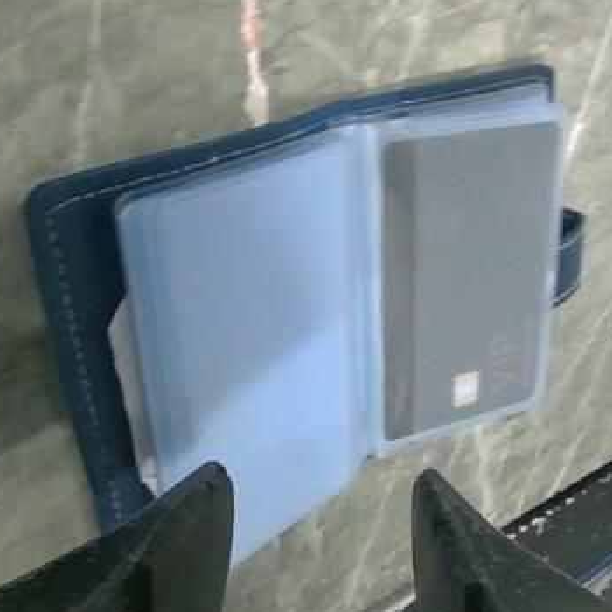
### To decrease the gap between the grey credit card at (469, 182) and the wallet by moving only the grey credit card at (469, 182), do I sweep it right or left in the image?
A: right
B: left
B

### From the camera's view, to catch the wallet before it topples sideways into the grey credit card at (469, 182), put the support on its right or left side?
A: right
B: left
A

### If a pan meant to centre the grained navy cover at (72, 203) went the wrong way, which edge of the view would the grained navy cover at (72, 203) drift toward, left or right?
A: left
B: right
A

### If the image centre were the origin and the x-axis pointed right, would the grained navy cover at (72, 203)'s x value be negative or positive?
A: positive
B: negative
B

